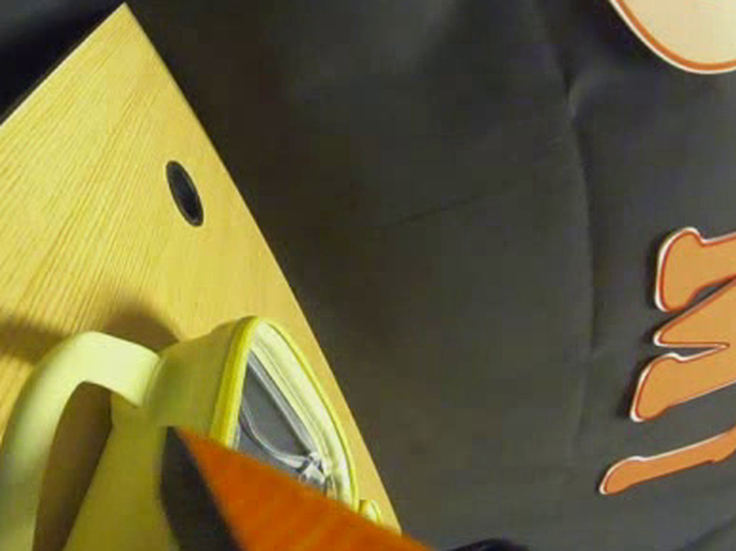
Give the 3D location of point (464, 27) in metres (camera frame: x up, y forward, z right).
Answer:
(0.216, 0.470, 0.099)

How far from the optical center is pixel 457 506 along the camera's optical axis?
1.045m

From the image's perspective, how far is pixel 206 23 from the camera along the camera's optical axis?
47.3 centimetres

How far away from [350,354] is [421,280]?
15.9 cm

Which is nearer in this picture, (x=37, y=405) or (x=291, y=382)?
(x=37, y=405)

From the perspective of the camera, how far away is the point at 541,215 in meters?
0.603

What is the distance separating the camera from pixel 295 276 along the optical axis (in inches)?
26.78

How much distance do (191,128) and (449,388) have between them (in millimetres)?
502

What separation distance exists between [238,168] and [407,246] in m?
0.198

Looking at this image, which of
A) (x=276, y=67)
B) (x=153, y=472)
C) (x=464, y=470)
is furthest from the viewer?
(x=464, y=470)

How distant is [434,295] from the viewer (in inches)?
27.00

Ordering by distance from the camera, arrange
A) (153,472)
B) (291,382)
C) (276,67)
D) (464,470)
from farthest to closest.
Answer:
(464,470), (276,67), (291,382), (153,472)

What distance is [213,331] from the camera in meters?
0.257

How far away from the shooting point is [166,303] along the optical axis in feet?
1.190

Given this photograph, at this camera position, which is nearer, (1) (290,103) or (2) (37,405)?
(2) (37,405)

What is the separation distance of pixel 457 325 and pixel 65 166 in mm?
520

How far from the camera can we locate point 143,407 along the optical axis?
8.79 inches

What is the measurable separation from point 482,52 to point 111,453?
0.438 m

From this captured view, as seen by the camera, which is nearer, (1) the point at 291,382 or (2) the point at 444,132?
(1) the point at 291,382

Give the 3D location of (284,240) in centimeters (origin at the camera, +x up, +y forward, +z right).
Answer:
(4.2, 64.5, -9.0)

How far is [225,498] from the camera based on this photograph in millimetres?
125

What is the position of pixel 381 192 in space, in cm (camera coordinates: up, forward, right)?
(8.8, 59.5, 1.4)

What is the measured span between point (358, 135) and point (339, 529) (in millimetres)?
476
